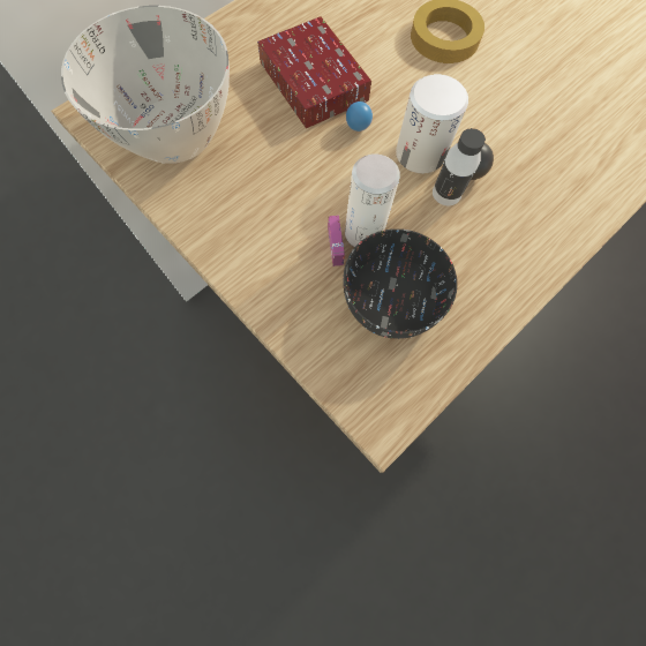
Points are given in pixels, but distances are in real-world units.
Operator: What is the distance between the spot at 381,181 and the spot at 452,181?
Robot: 15.0 cm.
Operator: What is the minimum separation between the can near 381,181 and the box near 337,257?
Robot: 0.8 cm.
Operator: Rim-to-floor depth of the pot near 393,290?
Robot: 5.1 cm.
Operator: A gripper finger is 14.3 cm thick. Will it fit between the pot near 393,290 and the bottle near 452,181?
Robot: No.
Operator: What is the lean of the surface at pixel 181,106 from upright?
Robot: 90°.
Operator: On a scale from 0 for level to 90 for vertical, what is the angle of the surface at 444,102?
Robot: 0°.
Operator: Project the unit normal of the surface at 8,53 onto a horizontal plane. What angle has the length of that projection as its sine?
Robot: 90°.
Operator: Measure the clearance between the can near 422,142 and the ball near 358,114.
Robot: 4.8 cm.
